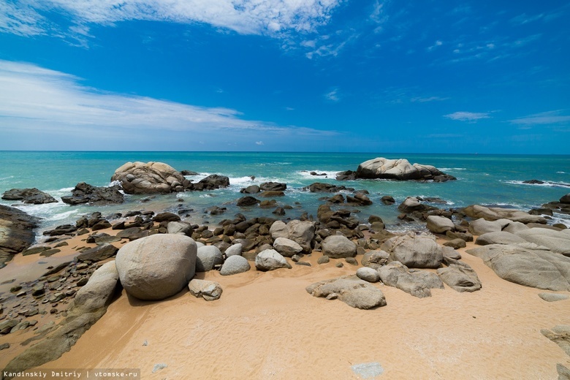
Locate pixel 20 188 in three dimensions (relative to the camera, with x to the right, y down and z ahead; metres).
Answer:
(-26.80, -0.18, 23.89)

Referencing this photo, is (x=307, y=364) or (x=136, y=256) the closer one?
(x=307, y=364)

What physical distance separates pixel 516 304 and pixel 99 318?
10.8 meters

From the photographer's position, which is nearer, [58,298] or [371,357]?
[371,357]

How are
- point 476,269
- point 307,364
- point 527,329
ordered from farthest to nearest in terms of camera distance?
point 476,269 → point 527,329 → point 307,364

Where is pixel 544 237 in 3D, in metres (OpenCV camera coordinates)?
(10.76, 1.99, 9.81)

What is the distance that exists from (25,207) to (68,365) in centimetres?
1962

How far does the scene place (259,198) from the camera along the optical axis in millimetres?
23078

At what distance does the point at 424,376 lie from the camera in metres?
4.08

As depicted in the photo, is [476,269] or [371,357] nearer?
[371,357]

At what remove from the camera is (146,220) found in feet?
49.7

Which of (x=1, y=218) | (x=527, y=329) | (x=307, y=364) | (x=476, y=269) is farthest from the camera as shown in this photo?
(x=1, y=218)

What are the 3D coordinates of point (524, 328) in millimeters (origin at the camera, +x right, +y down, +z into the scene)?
(5312, 3074, 5242)

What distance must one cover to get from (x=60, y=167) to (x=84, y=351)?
193 feet

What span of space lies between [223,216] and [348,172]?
29.5m

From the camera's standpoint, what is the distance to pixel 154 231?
42.7 feet

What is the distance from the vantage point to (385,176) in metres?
36.7

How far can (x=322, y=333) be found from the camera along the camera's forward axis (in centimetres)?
511

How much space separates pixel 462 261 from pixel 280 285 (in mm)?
6869

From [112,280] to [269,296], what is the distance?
447 cm

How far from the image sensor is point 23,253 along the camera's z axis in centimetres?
988

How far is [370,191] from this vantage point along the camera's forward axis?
90.2ft

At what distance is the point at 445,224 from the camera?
13.2m
